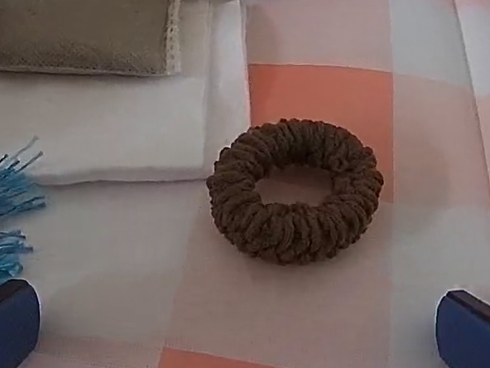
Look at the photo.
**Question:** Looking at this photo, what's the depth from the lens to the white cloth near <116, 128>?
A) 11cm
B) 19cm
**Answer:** B)

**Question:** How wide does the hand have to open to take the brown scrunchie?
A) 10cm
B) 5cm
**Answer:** B)

